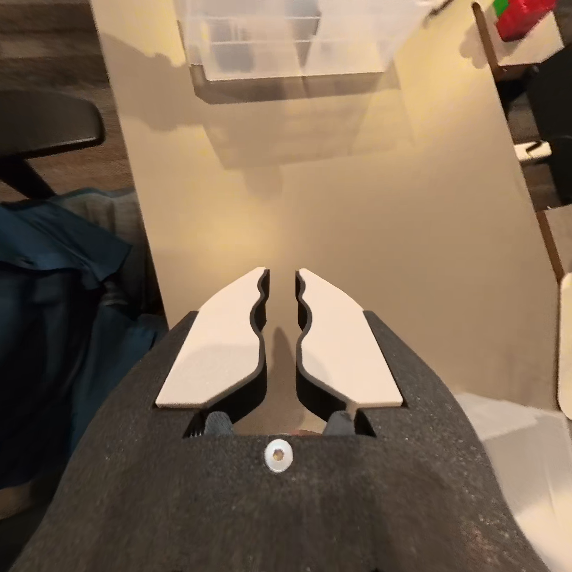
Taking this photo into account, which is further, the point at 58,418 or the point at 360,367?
the point at 58,418

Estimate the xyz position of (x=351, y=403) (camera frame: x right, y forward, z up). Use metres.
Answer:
(0.017, 0.063, -0.031)

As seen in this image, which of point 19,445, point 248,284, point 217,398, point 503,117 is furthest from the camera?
point 503,117

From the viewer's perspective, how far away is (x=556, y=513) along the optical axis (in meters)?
0.259

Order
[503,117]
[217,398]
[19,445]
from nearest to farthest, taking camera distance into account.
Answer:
[217,398]
[19,445]
[503,117]

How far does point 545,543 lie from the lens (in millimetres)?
274

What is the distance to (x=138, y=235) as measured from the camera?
437mm

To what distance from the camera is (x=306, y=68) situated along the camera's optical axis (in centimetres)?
33.2

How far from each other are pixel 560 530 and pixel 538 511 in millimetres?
19

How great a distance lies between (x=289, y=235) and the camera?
1.043ft

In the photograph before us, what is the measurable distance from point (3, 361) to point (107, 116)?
50.18 inches

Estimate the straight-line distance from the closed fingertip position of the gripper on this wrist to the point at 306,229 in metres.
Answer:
0.193

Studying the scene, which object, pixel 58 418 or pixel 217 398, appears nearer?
pixel 217 398

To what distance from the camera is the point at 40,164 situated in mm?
1020

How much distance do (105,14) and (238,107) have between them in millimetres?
196

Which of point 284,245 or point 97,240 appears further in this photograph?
point 97,240

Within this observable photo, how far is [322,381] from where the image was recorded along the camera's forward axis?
0.069 metres

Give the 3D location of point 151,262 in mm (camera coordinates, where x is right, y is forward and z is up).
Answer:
(-255, 455, 45)

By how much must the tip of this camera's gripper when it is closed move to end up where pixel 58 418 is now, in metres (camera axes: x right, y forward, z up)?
(-0.314, 0.189, -0.192)

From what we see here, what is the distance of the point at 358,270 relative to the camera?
330 mm

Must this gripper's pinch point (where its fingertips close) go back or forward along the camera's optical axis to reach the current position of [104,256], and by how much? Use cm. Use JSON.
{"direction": "forward", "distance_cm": 26.9}

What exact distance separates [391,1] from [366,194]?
19.8 cm

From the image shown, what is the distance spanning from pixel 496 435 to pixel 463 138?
1.360ft

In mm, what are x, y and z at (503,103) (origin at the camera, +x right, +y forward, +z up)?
(413, 454, 345)

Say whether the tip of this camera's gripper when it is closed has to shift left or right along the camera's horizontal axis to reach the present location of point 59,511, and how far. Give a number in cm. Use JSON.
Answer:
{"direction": "left", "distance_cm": 4.1}

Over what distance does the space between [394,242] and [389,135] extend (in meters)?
0.164

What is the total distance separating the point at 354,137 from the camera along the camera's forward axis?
34.9cm
